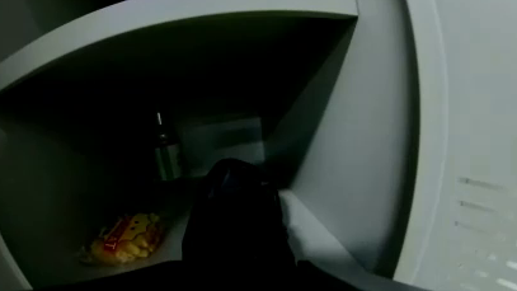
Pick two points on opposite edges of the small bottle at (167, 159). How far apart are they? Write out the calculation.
True span ≈ 13.3 cm
Edge pixels: (164, 120), (170, 181)
Span in pixels = √((170 − 164)² + (181 − 120)²) = 61 px
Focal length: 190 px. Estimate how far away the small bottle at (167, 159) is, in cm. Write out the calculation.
Depth = focal length × true span / span in pixels = 190 × 13.3 / 61 = 41.4 cm
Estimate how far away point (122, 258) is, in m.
0.175
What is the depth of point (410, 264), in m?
0.071
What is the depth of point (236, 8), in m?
0.085
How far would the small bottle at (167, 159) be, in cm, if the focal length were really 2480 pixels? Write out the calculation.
Depth = focal length × true span / span in pixels = 2480 × 13.3 / 61 = 540.7 cm
